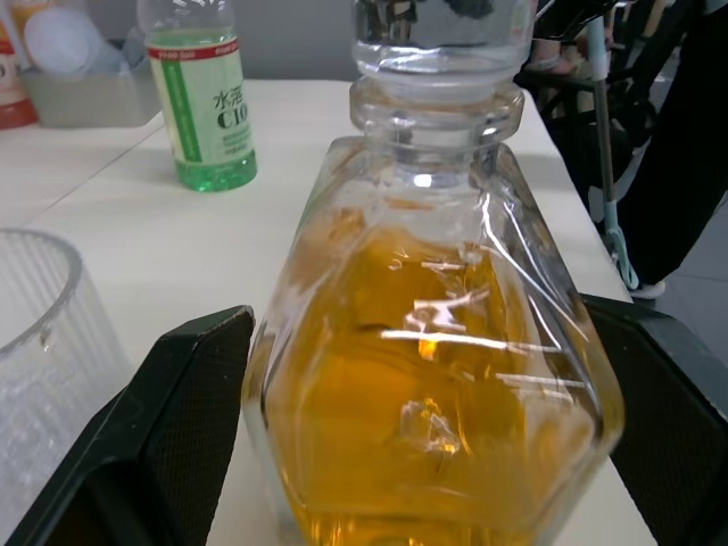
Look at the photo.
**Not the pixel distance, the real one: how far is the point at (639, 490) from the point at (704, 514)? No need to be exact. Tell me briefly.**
Somewhere around 11 millimetres.

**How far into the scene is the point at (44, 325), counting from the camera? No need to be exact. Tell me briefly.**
Close to 102 millimetres.

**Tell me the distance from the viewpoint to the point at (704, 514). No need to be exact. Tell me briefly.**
Looks like 60 millimetres.

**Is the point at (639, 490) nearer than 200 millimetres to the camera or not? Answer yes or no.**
Yes.

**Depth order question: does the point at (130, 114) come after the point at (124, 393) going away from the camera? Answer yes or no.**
Yes.

